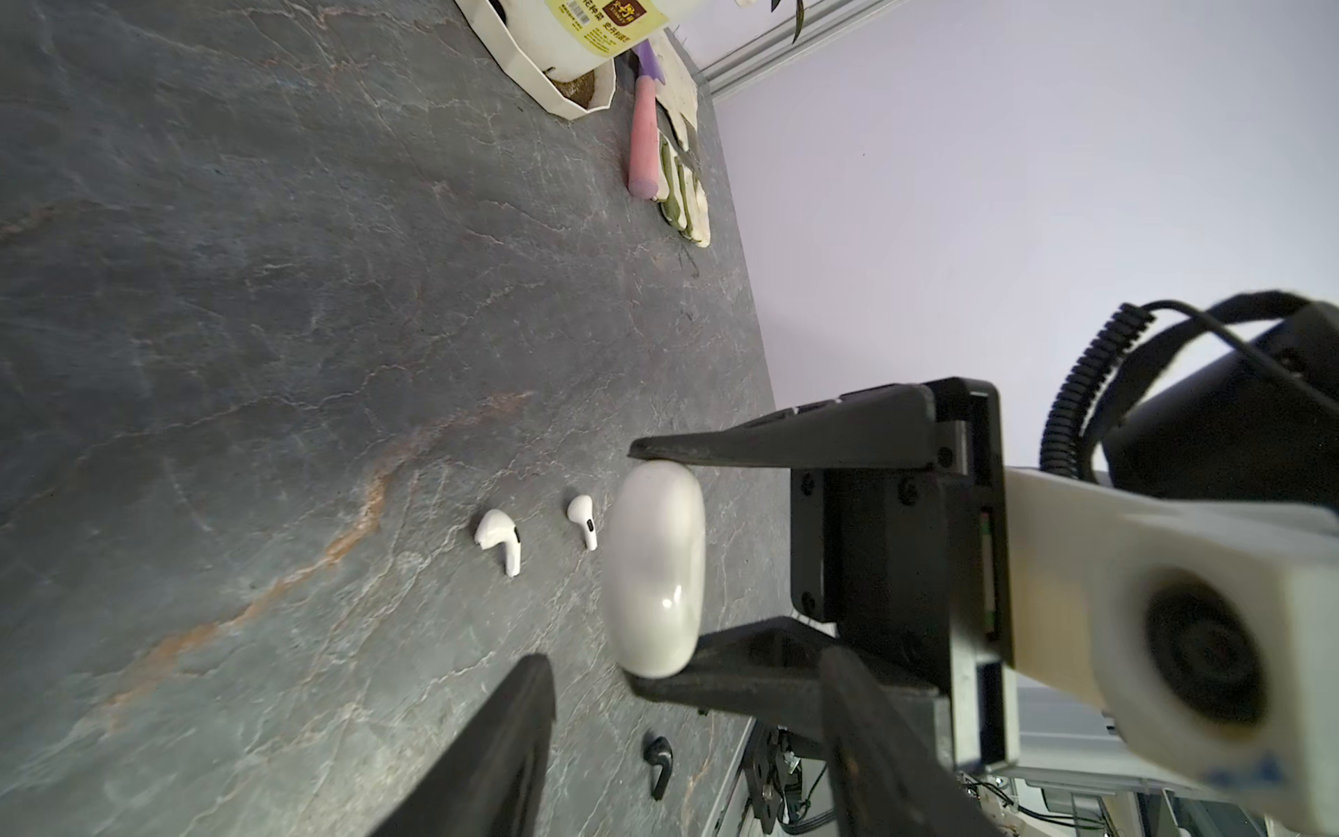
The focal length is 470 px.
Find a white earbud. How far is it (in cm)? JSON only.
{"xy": [495, 530], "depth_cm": 20.8}
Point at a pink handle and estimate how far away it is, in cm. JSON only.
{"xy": [644, 161], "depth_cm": 39.6}
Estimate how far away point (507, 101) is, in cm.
28.4
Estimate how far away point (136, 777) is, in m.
0.12
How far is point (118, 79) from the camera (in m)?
0.13
